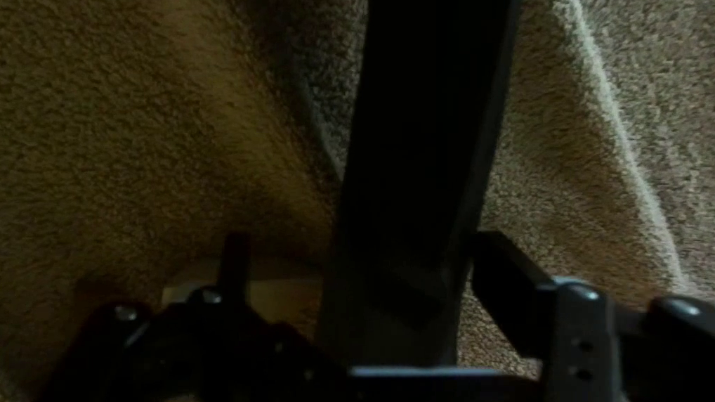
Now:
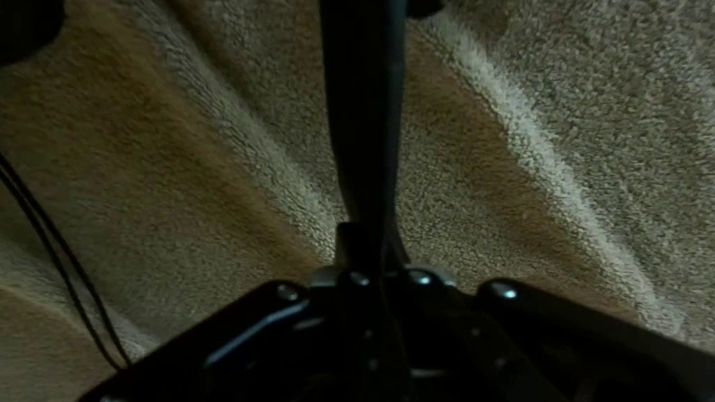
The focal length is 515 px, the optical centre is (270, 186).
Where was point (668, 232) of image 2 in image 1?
[693, 174]
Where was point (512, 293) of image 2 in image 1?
on the gripper
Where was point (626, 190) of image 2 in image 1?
[654, 100]
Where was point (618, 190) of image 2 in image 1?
[646, 97]
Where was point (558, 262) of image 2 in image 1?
[584, 198]
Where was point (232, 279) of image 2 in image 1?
[115, 170]
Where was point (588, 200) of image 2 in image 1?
[616, 105]
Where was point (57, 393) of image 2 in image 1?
out of view
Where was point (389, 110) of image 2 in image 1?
moved
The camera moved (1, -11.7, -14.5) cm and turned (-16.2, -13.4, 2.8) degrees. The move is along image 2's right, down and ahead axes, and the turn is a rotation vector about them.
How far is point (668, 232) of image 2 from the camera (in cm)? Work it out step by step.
Same point in image 1: (693, 174)
Lens distortion: small
Without the rotation = (693, 174) rotated by (16.2, 13.4, -2.8) degrees = (985, -36)
Disparity in x = 985 - 668 = 317 px
Pixels from centre = 985 - 270 = 715 px
Depth = (focal length × move right - pixels from centre × move ahead) / disparity = (515 × 1 - 715 × (-14.5)) / 317 = (515 - (-10367.5)) / 317 = 10882.5 / 317 = 34.3 cm
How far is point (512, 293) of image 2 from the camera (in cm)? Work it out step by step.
Same point in image 1: it moves with the camera, so can't triangulate
Depth by eye ≈ 11.9 cm
